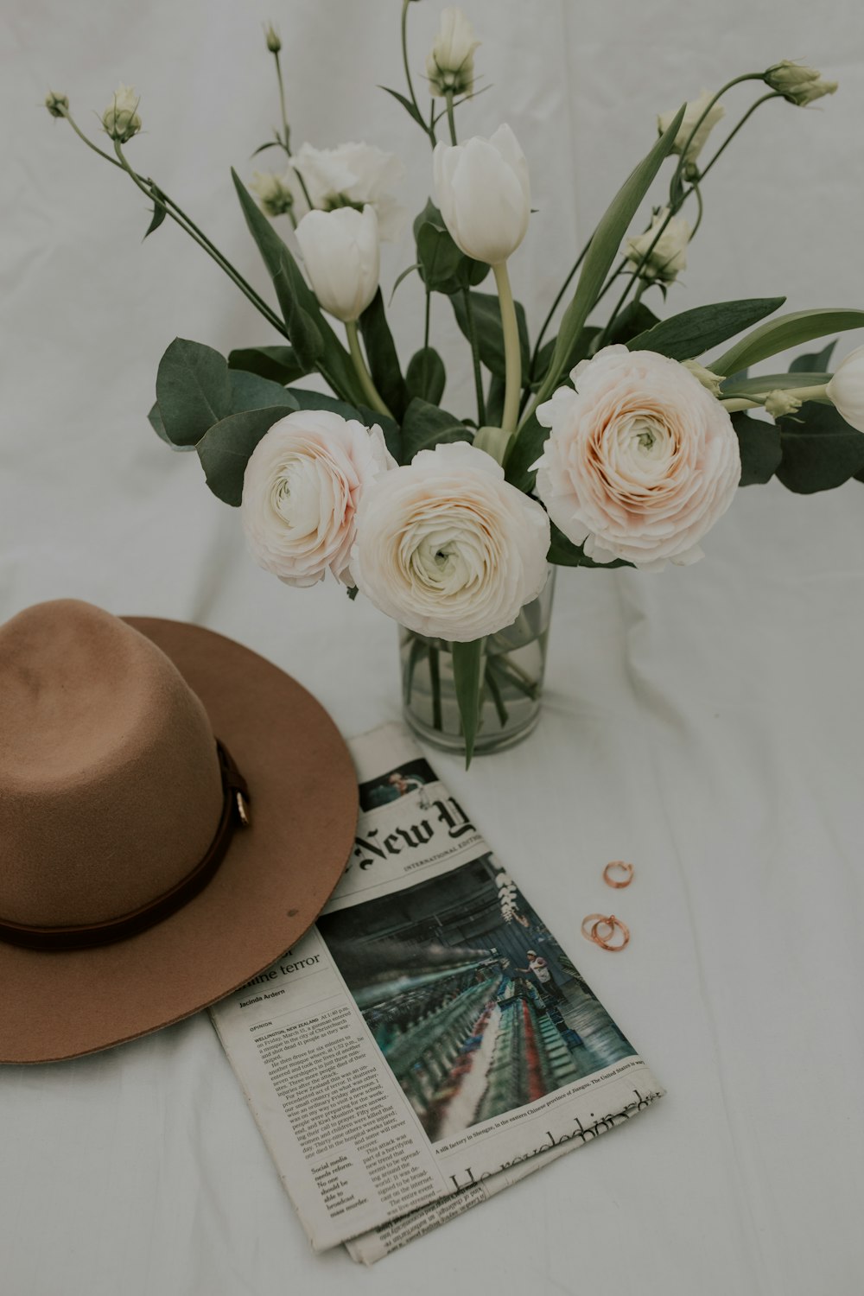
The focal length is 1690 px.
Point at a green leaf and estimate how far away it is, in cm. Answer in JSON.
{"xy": [605, 251], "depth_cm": 87.6}
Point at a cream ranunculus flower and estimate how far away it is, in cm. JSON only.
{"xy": [636, 458], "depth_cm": 81.0}
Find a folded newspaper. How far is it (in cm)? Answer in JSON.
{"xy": [422, 1028], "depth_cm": 96.6}
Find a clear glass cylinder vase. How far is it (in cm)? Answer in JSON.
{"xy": [496, 682], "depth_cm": 110.1}
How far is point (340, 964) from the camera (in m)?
0.997
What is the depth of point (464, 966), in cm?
100.1
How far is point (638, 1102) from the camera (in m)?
0.927
